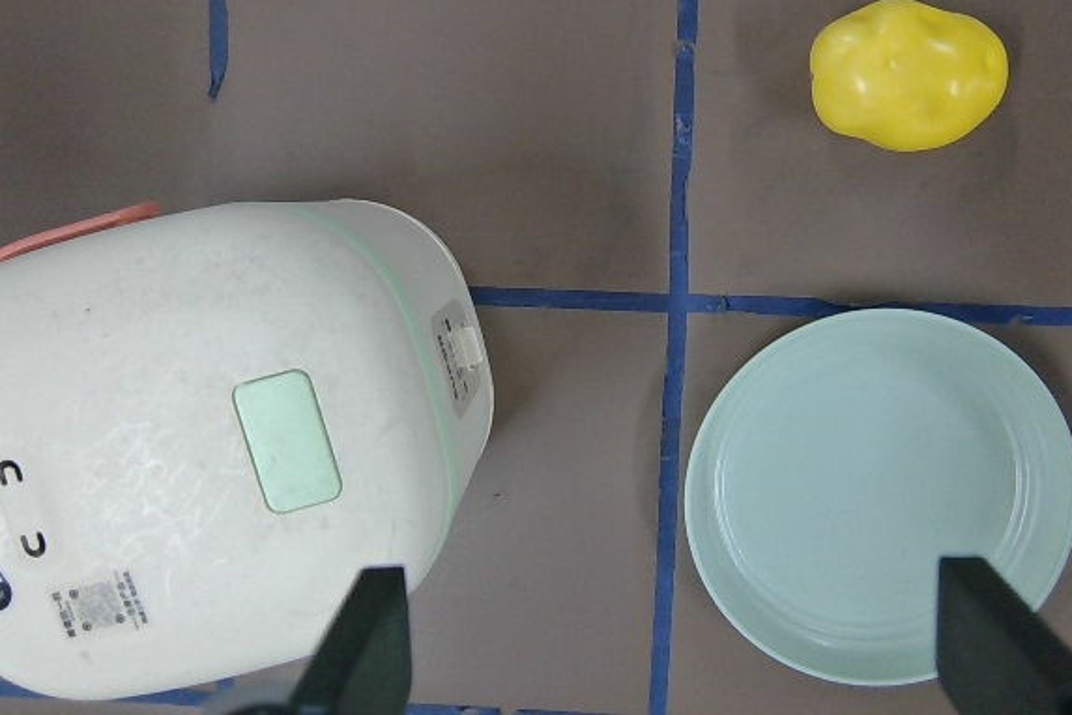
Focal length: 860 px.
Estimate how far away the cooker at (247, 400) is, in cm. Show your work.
Physical size: about 16.5 cm
Endpoints: (247, 203), (247, 672)
Apparent size = 672 - 203 = 469 px
Distance from the camera = focal length * physical size / apparent size = 860 * 16.5 / 469 = 30.3 cm
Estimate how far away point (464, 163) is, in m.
0.456
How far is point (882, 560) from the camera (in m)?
0.465
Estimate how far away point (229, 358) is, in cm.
28.0
